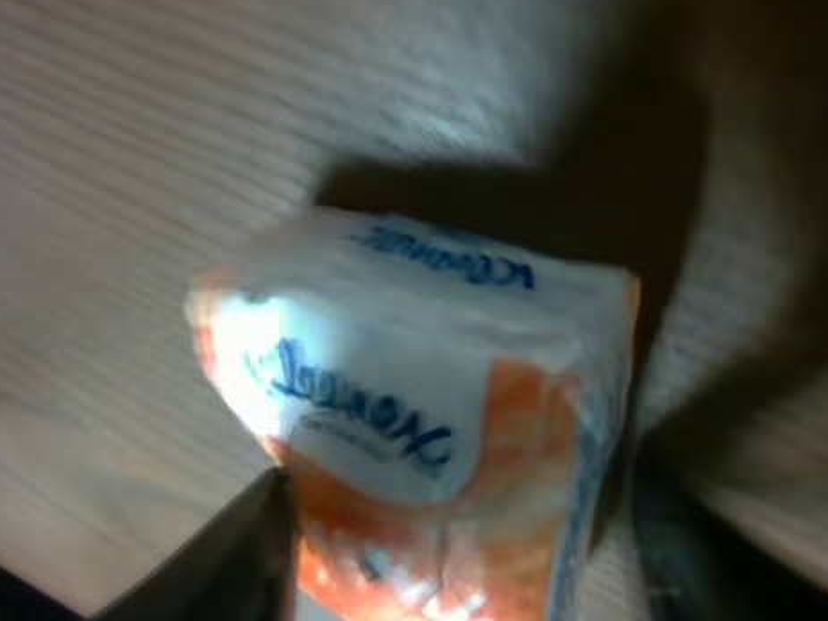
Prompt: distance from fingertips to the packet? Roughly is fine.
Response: Distance is 4 centimetres.

